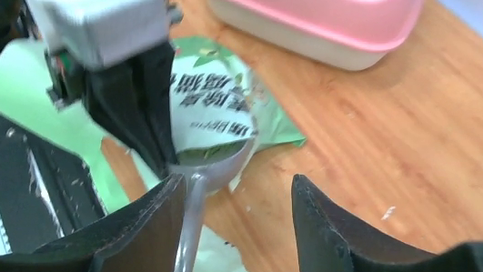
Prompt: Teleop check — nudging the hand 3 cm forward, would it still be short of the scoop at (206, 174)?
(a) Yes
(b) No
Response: a

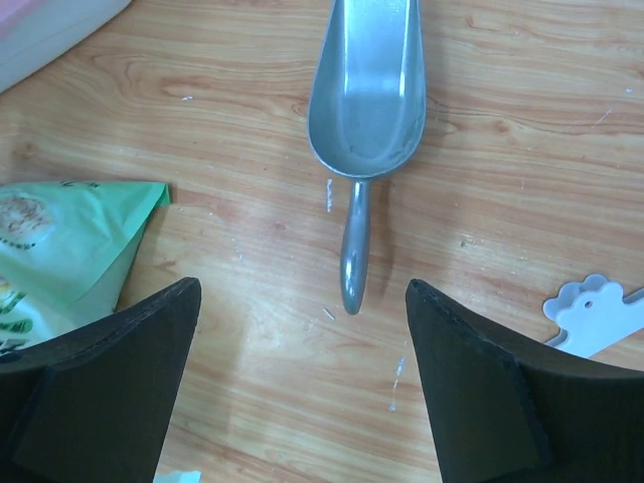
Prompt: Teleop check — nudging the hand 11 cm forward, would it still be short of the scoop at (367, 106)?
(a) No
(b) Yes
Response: b

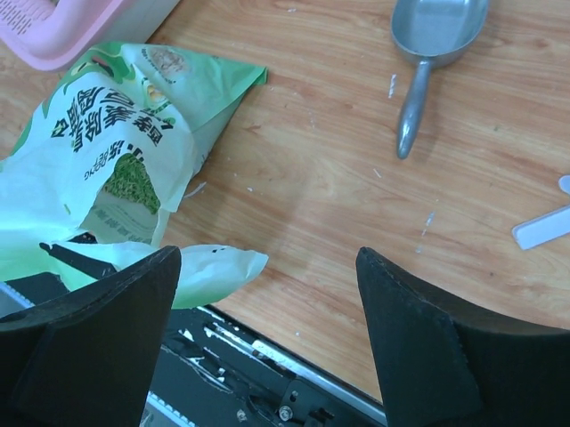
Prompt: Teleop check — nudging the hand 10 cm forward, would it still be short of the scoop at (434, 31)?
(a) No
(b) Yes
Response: b

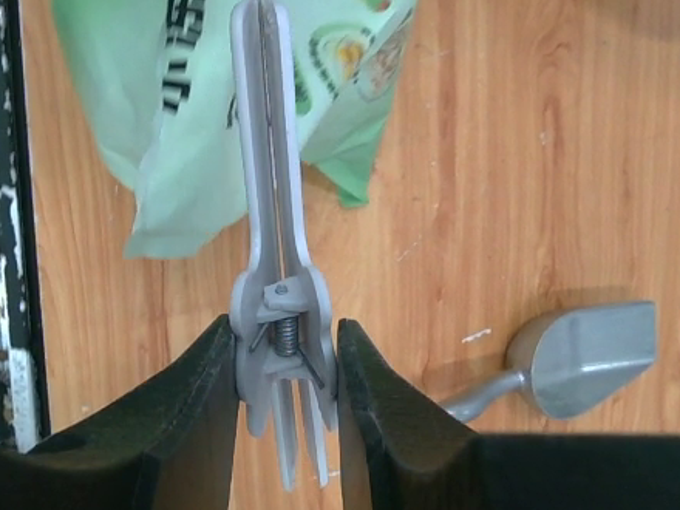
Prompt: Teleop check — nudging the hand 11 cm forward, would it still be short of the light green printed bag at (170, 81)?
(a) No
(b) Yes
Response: a

